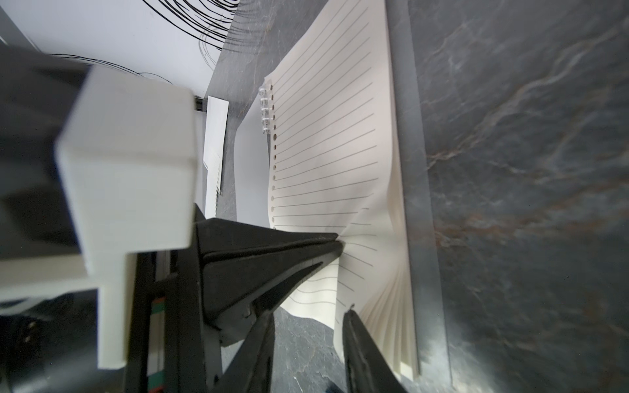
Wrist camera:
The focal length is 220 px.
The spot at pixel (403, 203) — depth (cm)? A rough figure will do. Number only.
11
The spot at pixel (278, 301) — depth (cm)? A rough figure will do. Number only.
13
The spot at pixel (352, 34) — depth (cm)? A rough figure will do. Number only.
14
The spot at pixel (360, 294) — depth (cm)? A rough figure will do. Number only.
13
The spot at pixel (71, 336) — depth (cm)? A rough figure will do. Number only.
8
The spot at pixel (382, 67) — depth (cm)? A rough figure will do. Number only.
12
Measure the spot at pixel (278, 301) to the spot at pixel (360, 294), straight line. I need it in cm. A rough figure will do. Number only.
5
